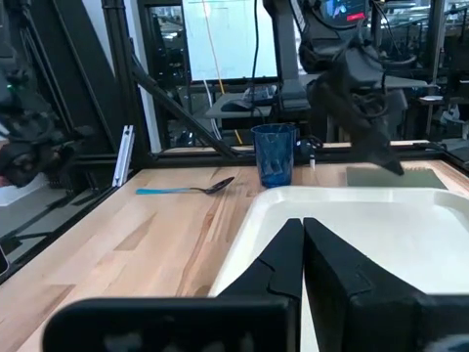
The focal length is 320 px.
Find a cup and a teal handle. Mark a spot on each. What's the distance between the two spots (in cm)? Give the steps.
Cup: pixel (274, 135), depth ≈ 57.8 cm
Teal handle: pixel (144, 191), depth ≈ 63.1 cm
Offset across the image ≈ 27.9 cm
Depth offset = 63.1 - 57.8 = 5.3 cm
Straight-line distance = √(offset across the image² + depth offset²) = √(27.9² + 5.3²) = 28.4 cm
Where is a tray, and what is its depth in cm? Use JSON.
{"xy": [419, 229], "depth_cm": 45.8}
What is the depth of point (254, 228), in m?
0.45
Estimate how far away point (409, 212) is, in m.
0.51
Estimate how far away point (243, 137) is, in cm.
112.3
